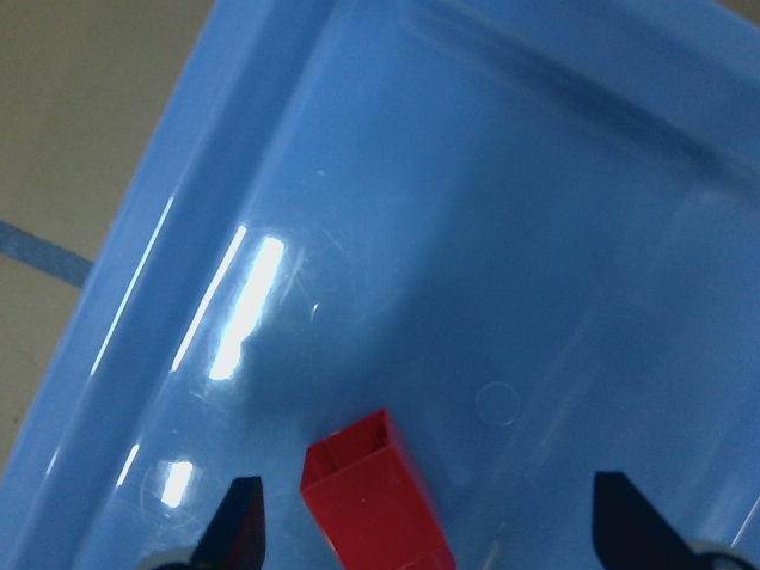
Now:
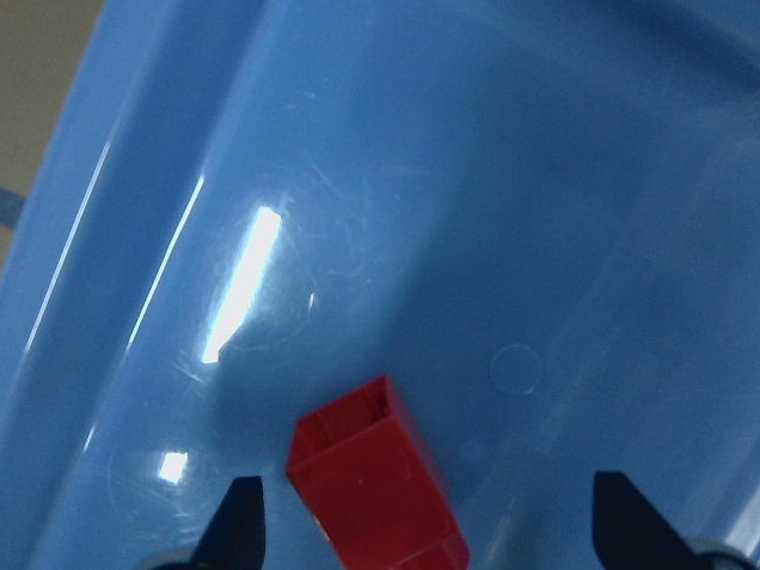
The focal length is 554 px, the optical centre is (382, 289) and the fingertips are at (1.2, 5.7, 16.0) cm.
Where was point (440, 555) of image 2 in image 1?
[430, 565]
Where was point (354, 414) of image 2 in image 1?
[357, 442]
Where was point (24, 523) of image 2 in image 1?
[65, 539]
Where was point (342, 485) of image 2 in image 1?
[348, 504]
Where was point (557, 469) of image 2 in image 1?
[537, 493]
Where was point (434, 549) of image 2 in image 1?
[425, 560]
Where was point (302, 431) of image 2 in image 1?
[313, 457]
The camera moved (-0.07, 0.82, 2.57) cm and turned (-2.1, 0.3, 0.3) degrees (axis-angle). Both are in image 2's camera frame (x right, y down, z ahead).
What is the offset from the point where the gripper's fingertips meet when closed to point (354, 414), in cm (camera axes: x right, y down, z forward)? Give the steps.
Same point in image 1: (357, 442)
Lens distortion: small
With the camera's turn undone = (357, 442) rotated by (2.1, -0.3, -0.3) degrees = (355, 421)
Disparity in y = 421 − 414 = 7 px, too small to triangulate
Depth by eye ≈ 15.3 cm
Right of the camera = (x − centre x) × depth / focal length = (354 − 382) × 15.3 / 554 = -0.8 cm
Down from the camera = (y − centre y) × depth / focal length = (414 − 289) × 15.3 / 554 = 3.5 cm
From the fingertips = (right, down, depth) − fingertips = (-0.8, 3.5, 15.3) − (1.2, 5.7, 16.0) = (-2.0, -2.2, -0.7) cm
Between the fingers? no
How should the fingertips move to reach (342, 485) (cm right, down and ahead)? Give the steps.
Same point in image 1: (348, 504)
Lens distortion: small
With the camera's turn undone = (348, 504) rotated by (2.1, -0.3, -0.3) degrees = (347, 481)
Disparity in x = 347 − 342 = 5 px, too small to triangulate
Depth by eye ≈ 13.8 cm
Right of the camera = (x − centre x) × depth / focal length = (342 − 382) × 13.8 / 554 = -1.0 cm
Down from the camera = (y − centre y) × depth / focal length = (485 − 289) × 13.8 / 554 = 4.9 cm
From the fingertips = (right, down, depth) − fingertips = (-1.0, 4.9, 13.8) − (1.2, 5.7, 16.0) = (-2.2, -0.8, -2.2) cm
Between the fingers? maybe
